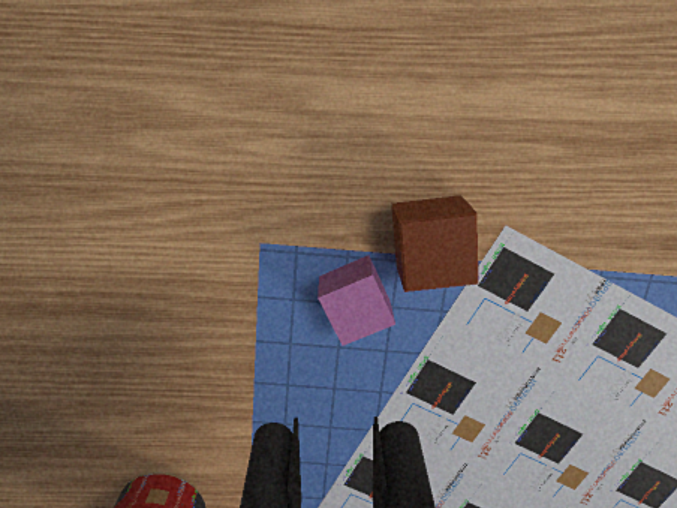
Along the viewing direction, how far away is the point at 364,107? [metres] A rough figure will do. 0.26 m
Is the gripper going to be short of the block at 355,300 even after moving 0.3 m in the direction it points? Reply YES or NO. NO
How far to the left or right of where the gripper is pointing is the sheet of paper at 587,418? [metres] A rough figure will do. right 0.15 m
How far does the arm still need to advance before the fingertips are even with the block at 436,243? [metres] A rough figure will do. 0.14 m
